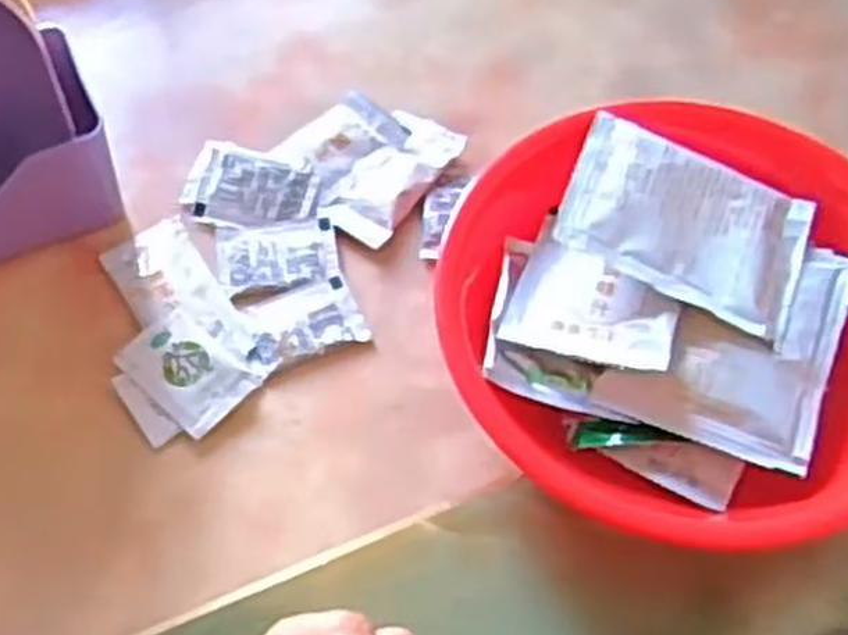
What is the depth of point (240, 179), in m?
0.465
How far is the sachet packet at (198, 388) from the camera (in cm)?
42.9
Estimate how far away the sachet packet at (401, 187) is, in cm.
47.2
